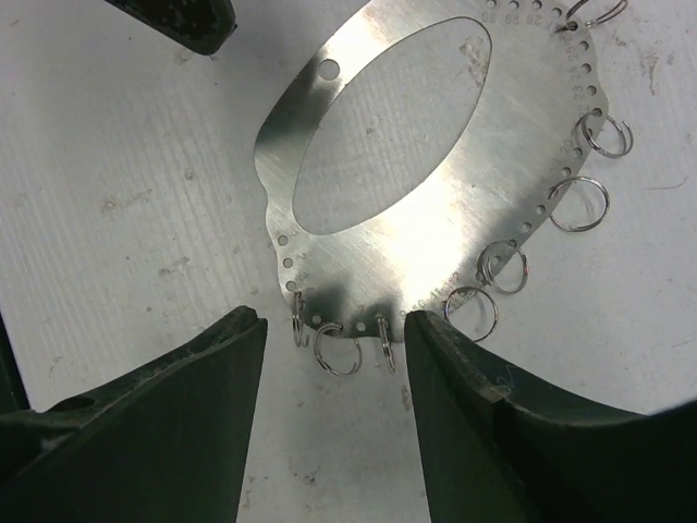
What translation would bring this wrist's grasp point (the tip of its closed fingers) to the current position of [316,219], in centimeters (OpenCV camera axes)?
(-0.9, -3.6, 5.2)

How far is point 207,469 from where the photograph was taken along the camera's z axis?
9.3cm

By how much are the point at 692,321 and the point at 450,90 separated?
145 mm

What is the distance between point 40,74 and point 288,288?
139mm

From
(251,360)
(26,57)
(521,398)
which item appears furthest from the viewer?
(26,57)

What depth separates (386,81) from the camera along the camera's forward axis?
0.201 meters

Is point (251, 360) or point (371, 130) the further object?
point (371, 130)

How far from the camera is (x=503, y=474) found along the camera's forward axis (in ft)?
0.203

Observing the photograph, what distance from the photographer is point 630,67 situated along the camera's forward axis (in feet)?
0.667

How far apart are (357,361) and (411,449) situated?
0.045 meters

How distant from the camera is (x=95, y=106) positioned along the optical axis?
7.79 inches

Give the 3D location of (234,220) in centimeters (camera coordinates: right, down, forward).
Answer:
(-4.8, -1.7, 20.0)

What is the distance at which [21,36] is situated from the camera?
0.196m

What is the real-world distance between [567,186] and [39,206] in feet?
0.742

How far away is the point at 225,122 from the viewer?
199 mm

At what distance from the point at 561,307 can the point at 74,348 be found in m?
0.210

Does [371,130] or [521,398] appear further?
[371,130]

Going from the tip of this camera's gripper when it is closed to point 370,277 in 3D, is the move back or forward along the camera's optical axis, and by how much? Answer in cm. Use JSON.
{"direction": "forward", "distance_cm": 5.3}

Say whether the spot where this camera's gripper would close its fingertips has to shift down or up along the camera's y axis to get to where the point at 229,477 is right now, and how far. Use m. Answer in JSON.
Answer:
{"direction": "down", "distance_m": 0.033}

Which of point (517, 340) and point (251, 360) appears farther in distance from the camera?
point (517, 340)

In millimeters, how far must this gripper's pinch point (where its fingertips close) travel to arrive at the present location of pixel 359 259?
57

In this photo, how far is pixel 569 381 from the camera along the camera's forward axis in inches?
8.08

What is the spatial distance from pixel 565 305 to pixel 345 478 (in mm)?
121

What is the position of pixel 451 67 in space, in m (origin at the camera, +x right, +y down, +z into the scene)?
(0.044, -0.083, 0.201)

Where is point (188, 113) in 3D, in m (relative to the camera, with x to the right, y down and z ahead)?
(-0.068, -0.063, 0.199)

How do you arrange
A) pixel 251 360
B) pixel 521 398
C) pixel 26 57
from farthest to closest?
pixel 26 57, pixel 251 360, pixel 521 398

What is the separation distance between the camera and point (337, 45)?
200 millimetres
